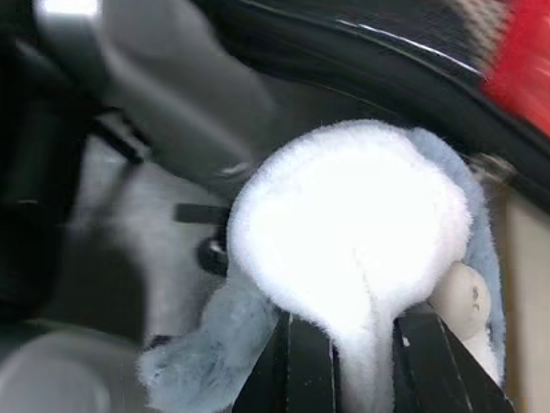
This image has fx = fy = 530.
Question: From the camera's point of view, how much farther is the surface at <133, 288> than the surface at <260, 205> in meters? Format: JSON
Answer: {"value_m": 0.754}

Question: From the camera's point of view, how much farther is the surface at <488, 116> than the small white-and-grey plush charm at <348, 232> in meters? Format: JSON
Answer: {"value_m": 0.079}

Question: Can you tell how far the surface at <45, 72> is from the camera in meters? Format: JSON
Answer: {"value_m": 0.346}

